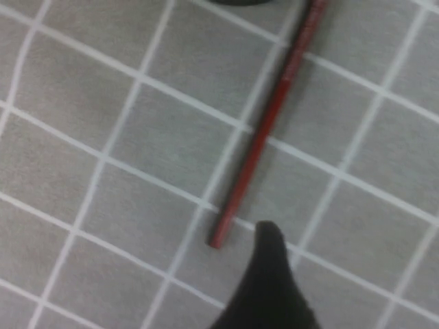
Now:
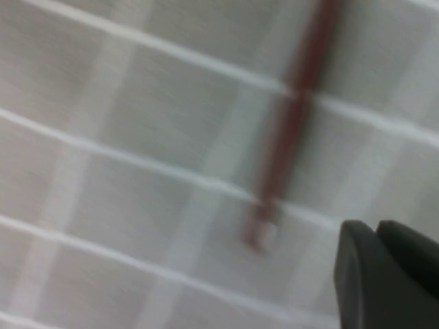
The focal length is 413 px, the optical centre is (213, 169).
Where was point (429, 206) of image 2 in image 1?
[363, 240]
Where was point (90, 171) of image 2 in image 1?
[109, 181]
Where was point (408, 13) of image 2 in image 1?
[357, 96]
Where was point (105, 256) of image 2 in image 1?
[111, 250]
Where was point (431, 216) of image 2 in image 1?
[365, 248]
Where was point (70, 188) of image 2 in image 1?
[92, 193]
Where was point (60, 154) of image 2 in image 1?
[89, 165]
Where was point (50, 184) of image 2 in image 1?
[77, 187]
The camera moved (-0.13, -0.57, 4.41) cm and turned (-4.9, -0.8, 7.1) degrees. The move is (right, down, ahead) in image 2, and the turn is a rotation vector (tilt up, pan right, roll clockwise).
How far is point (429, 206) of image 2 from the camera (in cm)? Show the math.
Match in image 1: (363, 240)
Lens distortion: small
Corrected for the turn = (363, 240) rotated by (4.9, 0.8, -7.1) degrees = (374, 185)
Disparity in x = 374 - 429 = -55 px
Pixels from centre = 374 - 213 = 161 px
Depth = (focal length · move right - pixels from centre · move ahead) / disparity = (413 · (-0.13) - 161 · 4.41) / (-55) = (-53.69 - 710.01) / (-55) = -763.7 / (-55) = 13.9 cm
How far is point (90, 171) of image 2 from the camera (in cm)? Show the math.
Match in image 1: (109, 181)
Lens distortion: small
Corrected for the turn = (109, 181) rotated by (4.9, 0.8, -7.1) degrees = (115, 158)
Disparity in x = 115 - 90 = 25 px
Pixels from centre = 115 - 213 = -98 px
Depth = (focal length · move right - pixels from centre · move ahead) / disparity = (413 · (-0.13) - (-98) · 4.41) / 25 = (-53.69 - (-432.18)) / 25 = 378.49 / 25 = 15.1 cm
